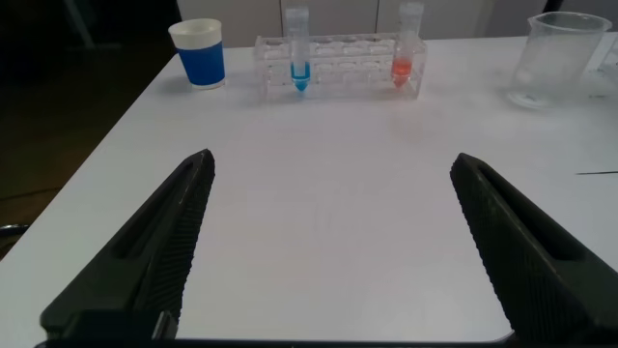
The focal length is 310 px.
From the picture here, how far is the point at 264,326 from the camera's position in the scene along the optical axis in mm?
222

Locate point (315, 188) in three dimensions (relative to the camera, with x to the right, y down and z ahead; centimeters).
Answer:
(1.2, 1.5, 32.5)

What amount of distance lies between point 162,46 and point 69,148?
1497mm

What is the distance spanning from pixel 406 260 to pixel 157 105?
41.3cm

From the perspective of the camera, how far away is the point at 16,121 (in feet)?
6.485

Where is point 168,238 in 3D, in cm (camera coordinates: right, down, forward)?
(-3.5, 1.7, 8.0)

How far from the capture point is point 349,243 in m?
0.272

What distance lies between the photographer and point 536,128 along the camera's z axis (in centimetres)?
39.3

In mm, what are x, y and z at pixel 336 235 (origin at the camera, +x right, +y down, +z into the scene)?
(29, 56, 279)

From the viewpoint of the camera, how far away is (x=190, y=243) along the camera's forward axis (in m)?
0.094

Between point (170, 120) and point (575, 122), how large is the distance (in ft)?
1.774

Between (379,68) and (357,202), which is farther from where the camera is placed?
(379,68)

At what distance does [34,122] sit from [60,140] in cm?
37.4

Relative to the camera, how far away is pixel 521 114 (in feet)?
1.370

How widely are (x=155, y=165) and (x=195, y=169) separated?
29.5 centimetres

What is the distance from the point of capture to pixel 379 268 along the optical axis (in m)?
0.253

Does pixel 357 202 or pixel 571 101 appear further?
pixel 571 101

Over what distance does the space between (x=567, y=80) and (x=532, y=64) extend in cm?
4.7

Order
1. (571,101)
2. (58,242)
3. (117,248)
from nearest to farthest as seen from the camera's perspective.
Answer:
(117,248)
(58,242)
(571,101)

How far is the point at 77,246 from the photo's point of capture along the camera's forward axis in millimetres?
281

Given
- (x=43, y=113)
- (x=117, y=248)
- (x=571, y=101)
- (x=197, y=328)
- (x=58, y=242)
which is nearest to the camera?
(x=117, y=248)

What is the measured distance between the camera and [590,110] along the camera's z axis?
0.417 m

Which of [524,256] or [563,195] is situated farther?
[563,195]
